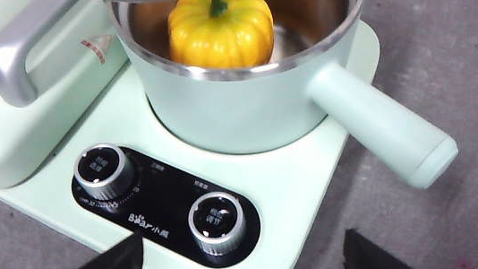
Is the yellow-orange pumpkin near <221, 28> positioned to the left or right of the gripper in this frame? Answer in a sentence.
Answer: It's left for the yellow-orange pumpkin near <221, 28>.
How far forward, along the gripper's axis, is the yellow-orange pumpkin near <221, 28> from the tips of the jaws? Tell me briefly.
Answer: Looks like 7.4 in.
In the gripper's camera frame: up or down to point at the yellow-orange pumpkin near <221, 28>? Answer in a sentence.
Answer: Camera frame says up.
